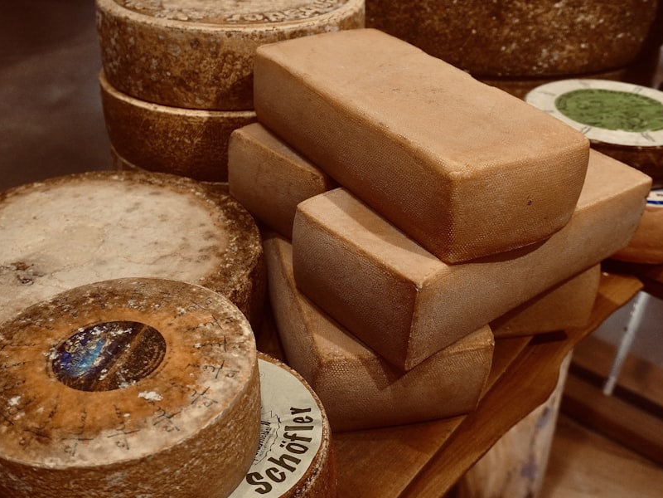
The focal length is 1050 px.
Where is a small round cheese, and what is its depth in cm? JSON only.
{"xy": [630, 124], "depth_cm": 124.7}
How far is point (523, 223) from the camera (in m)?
0.919
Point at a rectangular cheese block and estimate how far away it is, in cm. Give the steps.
Position in the image: (442, 290)
Edges: (305, 293), (636, 226)
Span in the image = sqrt((636 - 305)^2 + (293 - 226)^2) = 338 px
Real span ≈ 30.7 cm
Distance from the camera = focal length * real span / span in the image = 1050 * 30.7 / 338 = 95.4 cm
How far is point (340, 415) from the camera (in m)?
1.006
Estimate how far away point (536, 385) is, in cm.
112.4
